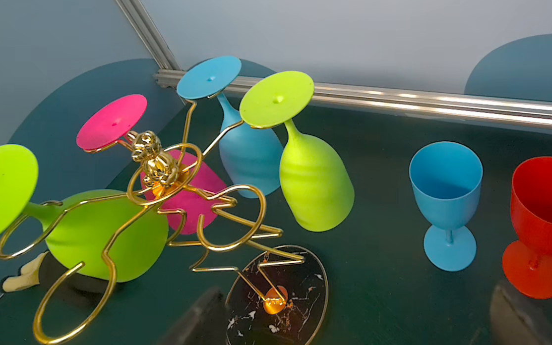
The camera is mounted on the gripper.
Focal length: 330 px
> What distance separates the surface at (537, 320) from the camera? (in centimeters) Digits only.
7.1
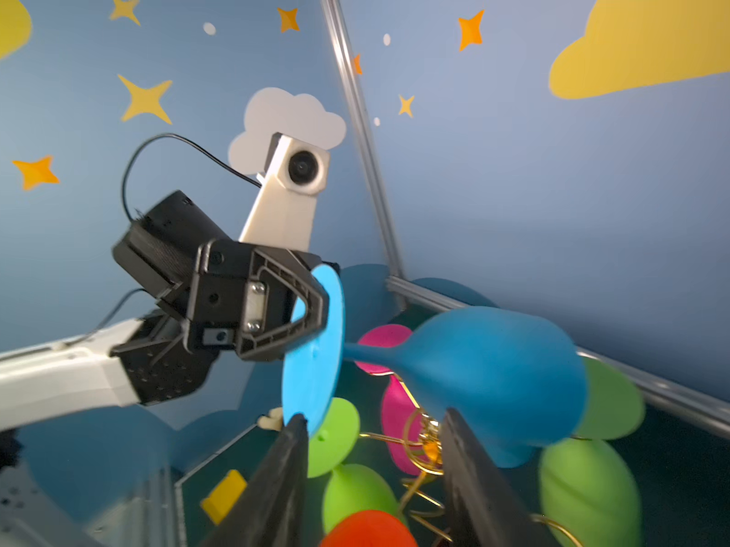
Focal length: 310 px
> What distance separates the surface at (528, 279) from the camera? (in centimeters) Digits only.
62.8
